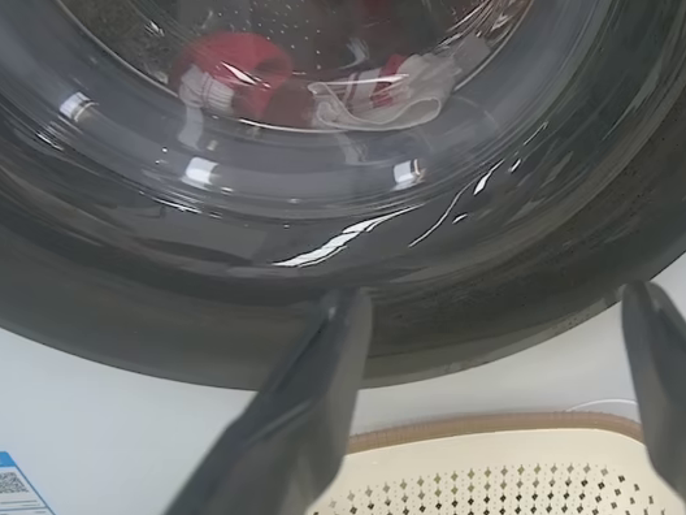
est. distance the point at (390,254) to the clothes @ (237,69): 16.0 cm
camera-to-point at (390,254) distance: 34.1 cm
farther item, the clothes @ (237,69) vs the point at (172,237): the clothes @ (237,69)
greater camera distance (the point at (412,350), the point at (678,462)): the point at (412,350)
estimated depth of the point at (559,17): 31.0 cm
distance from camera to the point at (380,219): 35.2 cm
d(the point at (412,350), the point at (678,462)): 28.6 cm
